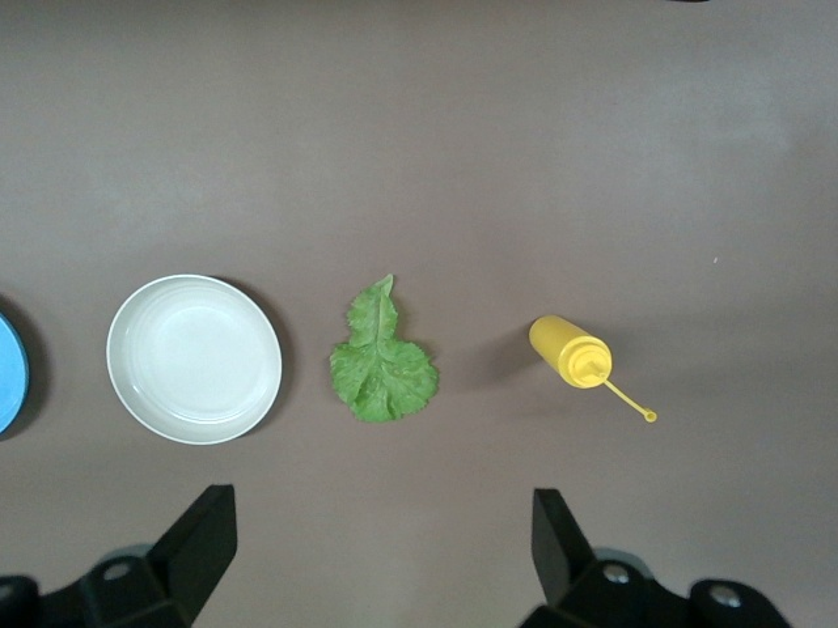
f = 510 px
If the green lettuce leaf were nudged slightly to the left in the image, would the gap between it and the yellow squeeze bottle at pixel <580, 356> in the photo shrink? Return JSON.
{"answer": "no"}
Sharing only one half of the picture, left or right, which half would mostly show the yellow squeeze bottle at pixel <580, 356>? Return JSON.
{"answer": "right"}
